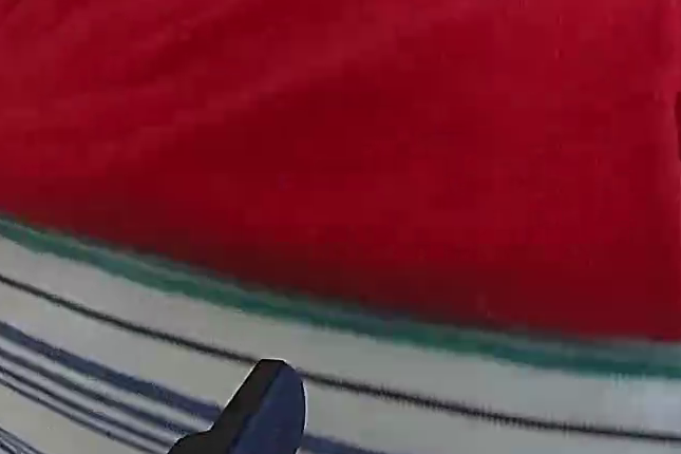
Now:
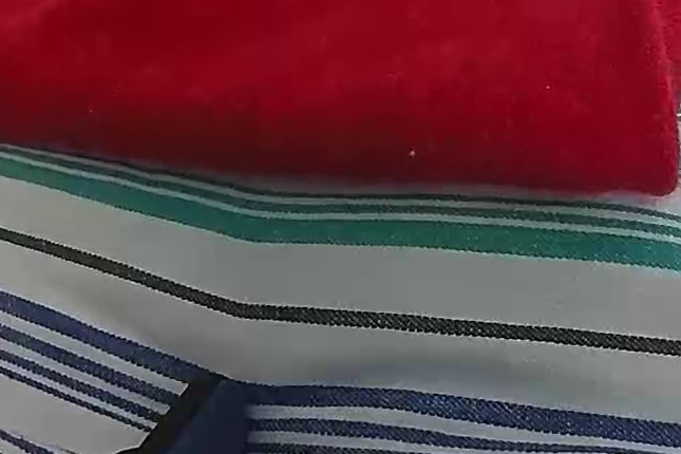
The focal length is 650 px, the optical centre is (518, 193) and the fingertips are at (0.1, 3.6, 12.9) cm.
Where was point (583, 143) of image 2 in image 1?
[614, 307]
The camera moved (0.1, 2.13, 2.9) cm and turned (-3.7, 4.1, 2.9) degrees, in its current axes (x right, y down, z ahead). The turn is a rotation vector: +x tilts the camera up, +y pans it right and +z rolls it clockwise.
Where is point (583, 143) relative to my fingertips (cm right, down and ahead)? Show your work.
Same point in image 1: (614, 307)
Lens distortion: small
Corrected for the turn = (614, 307) rotated by (3.7, -4.1, -2.9) degrees = (571, 260)
Shift in y = 260 − 143 = 117 px
Pixels from centre = 260 − 193 = 67 px
Depth = (focal length × move down − pixels from centre × move ahead) ÷ shift = (650 × 2.13 − 67 × 2.9) ÷ 117 = (1384.5 − 194.3) ÷ 117 = 1190.2 ÷ 117 = 10.2 cm
Right of the camera = (x − centre x) × depth ÷ focal length = (583 − 518) × 10.2 ÷ 650 = 1.0 cm
Down from the camera = (y − centre y) × depth ÷ focal length = (143 − 193) × 10.2 ÷ 650 = -0.8 cm
From the fingertips = (right, down, depth) − fingertips = (1.0, -0.8, 10.2) − (0.1, 3.6, 12.9) = (0.9, -4.4, -2.7) cm
Between the fingers? no
